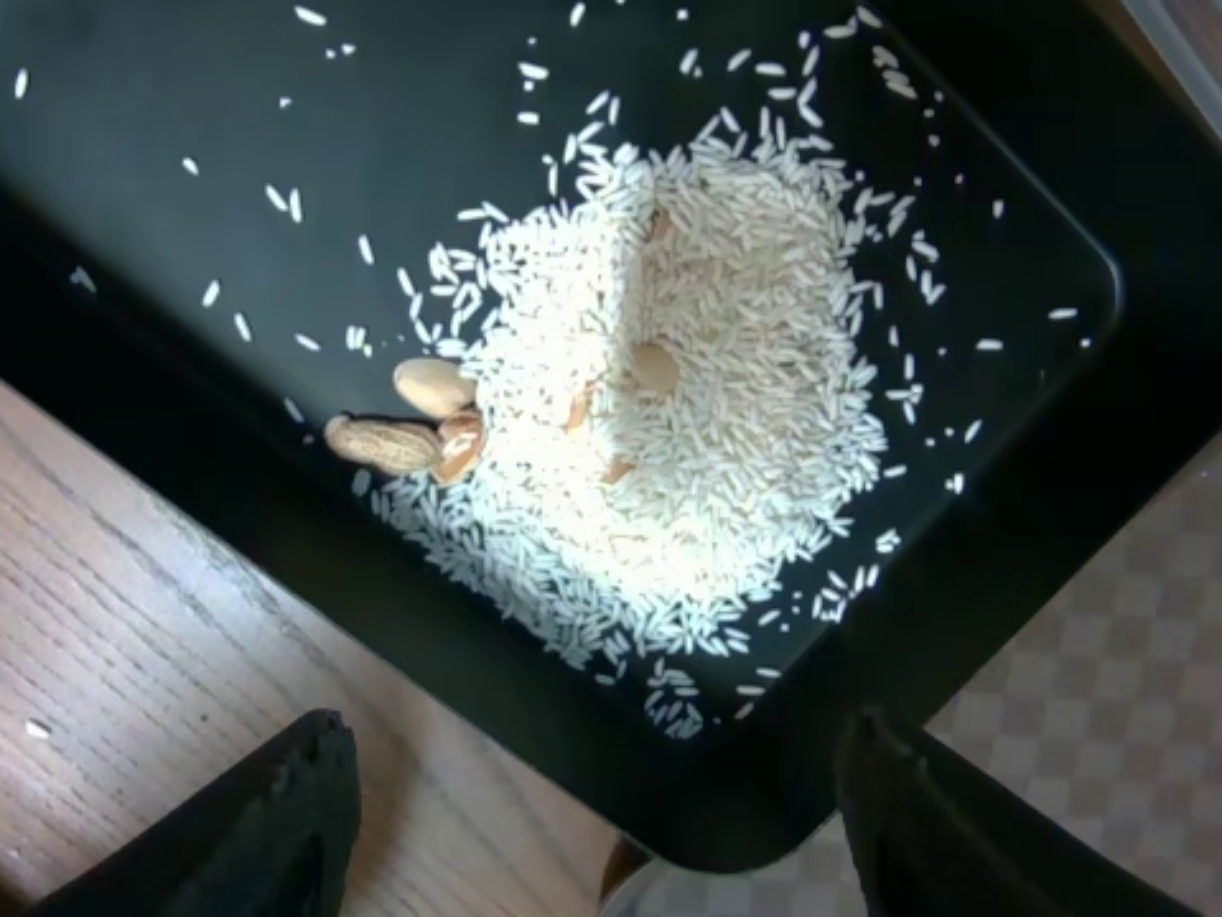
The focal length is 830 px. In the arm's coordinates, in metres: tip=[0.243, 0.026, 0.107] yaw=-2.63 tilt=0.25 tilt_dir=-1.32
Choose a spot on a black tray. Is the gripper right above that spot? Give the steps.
Black tray: at (105, 154)
Going straight down, the gripper lands at: (557, 498)
Error right in the image ≈ -0.103 m
Error up in the image ≈ 0.080 m
Image right, in the arm's axes = (cos(yaw), sin(yaw)) = (cos(-2.63), sin(-2.63)) = (-0.872, -0.490)
Image up, in the arm's axes = (-sin(yaw), cos(yaw)) = (0.490, -0.872)
Move = error right · image right + error up · image up = -0.103 · (-0.872, -0.490) + 0.080 · (0.490, -0.872) = (0.129, -0.019) m
Target = tip + move = (0.243, 0.026) + (0.129, -0.019) = (0.372, 0.007) m
Length of the move = √(0.129² + (-0.019)²) = 0.130 m
Lined up (within 0.02 m)? 0.130 ≥ 0.02, so no
